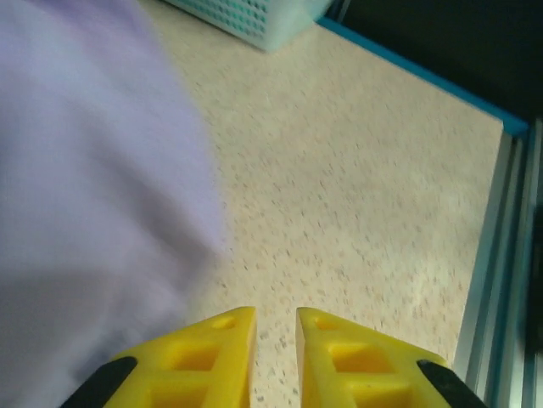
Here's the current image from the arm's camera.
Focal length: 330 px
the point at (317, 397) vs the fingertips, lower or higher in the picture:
lower
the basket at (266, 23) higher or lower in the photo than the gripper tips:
higher
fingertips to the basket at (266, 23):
1.4 cm to the left, 8.7 cm up and 39.9 cm forward
